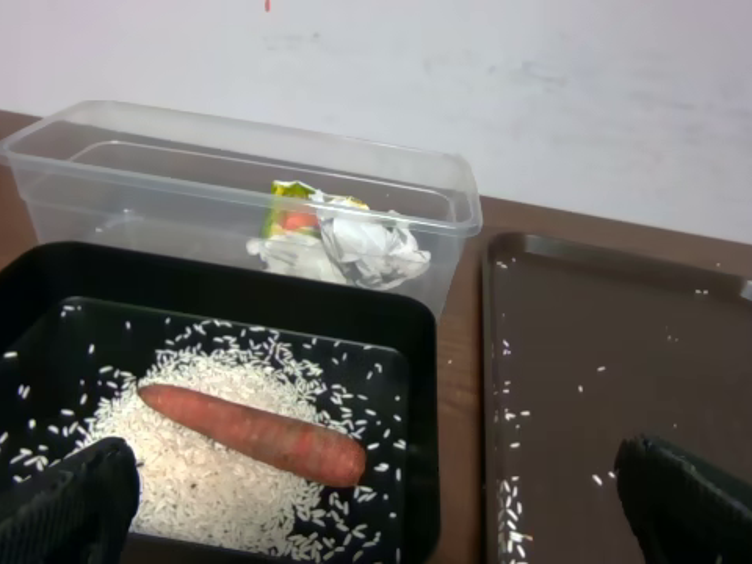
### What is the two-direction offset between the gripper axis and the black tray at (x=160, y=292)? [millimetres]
148 mm left / 88 mm down

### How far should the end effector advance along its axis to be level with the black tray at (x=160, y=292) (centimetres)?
24.2 cm

